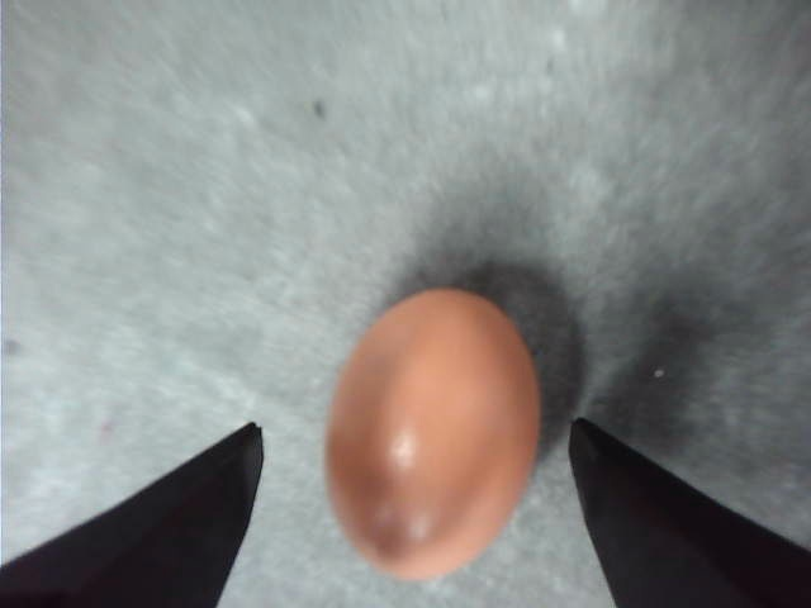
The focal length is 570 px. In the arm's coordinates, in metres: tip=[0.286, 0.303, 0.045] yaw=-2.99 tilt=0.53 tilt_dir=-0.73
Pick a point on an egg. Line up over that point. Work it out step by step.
Egg: pixel (435, 423)
Going straight down, the gripper lands at: (420, 439)
Error right in the image ≈ 0.009 m
Error up in the image ≈ 0.008 m
Image right, in the arm's axes = (cos(yaw), sin(yaw)) = (cos(-2.99), sin(-2.99)) = (-0.989, -0.151)
Image up, in the arm's axes = (-sin(yaw), cos(yaw)) = (0.151, -0.989)
Move = error right × image right + error up × image up = 0.009 × (-0.989, -0.151) + 0.008 × (0.151, -0.989) = (-0.008, -0.009) m
New position = tip + move = (0.286, 0.303) + (-0.008, -0.009) = (0.278, 0.294) m
Distance to move = √((-0.008)² + (-0.009)²) = 0.012 m
Lined up to begin with (within 0.02 m)? 0.012 < 0.02, so yes
